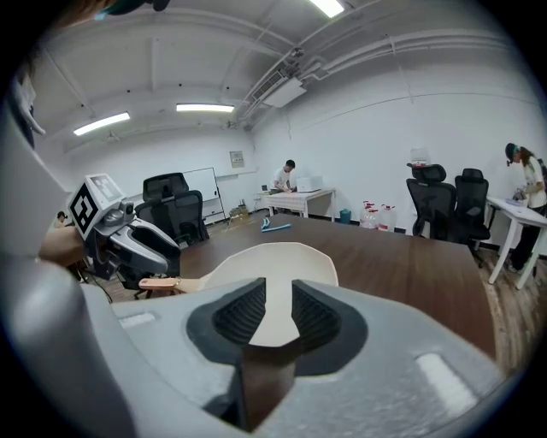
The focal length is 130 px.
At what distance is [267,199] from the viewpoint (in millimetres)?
2876

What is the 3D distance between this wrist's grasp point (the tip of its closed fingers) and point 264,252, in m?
0.319

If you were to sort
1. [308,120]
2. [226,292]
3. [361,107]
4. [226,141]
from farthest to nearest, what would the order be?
[226,141] > [308,120] > [361,107] > [226,292]

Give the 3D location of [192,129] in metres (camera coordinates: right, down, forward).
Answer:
(-2.616, -2.695, 3.233)

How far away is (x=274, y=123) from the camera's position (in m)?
3.511

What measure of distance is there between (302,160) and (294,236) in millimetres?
2954

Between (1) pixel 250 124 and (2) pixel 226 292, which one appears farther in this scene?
(1) pixel 250 124

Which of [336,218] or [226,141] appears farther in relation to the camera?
[226,141]

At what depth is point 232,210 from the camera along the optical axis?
4.117 meters

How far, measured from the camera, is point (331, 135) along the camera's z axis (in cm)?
239.1

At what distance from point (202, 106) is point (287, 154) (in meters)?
2.426

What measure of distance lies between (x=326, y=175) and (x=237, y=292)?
307.0cm

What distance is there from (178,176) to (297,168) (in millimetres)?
2988

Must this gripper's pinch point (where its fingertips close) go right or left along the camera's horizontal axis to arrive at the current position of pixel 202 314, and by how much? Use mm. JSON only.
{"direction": "left", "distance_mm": 24}

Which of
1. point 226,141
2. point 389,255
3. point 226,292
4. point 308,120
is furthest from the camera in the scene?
point 226,141

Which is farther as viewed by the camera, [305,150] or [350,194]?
[305,150]

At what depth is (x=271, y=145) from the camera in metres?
3.885

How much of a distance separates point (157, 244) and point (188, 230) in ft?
3.095

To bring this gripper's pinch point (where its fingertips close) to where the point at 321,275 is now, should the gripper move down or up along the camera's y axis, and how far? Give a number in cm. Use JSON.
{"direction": "down", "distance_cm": 9.6}

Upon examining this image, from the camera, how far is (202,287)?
25.6 centimetres

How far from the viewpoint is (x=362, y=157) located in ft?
6.730

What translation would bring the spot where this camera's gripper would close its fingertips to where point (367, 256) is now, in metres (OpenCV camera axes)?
(0.335, 0.094, 0.294)

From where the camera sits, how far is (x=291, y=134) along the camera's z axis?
10.450ft

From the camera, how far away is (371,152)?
190.2 centimetres

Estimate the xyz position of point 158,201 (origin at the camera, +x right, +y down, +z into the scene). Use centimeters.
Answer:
(-80.3, -9.5, 70.8)

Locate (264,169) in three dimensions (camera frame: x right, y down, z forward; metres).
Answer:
(-0.405, -1.608, 4.430)

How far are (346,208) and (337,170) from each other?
2.704 ft
